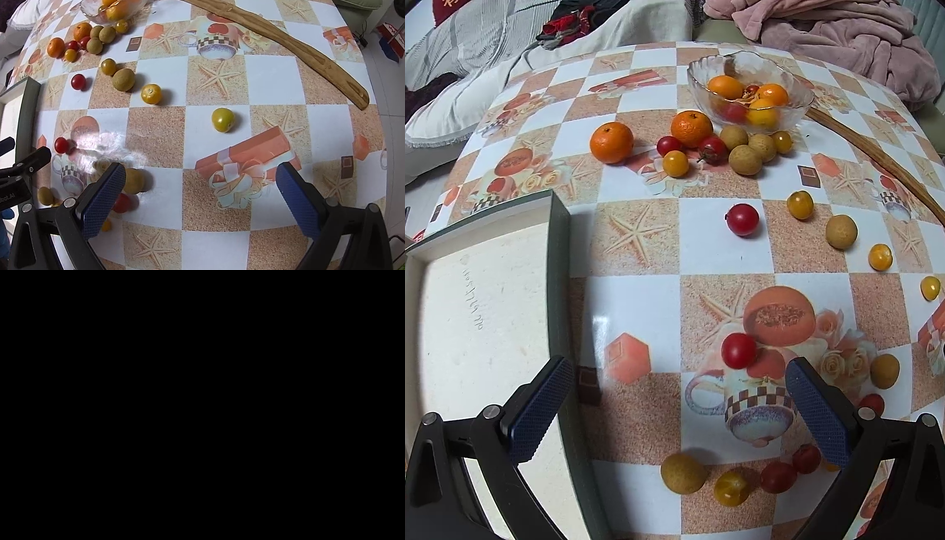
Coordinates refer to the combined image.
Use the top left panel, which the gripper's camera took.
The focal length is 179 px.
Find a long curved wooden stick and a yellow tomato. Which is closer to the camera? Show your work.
Long curved wooden stick: pixel (262, 30), depth ≈ 19.7 cm
Yellow tomato: pixel (223, 119), depth ≈ 16.0 cm
Compare the depths: 16.0 < 19.7
Closer to the camera: yellow tomato
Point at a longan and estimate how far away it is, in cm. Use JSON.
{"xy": [135, 181], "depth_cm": 15.1}
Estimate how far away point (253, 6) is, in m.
0.225
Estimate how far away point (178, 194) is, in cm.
15.9
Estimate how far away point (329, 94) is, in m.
0.172
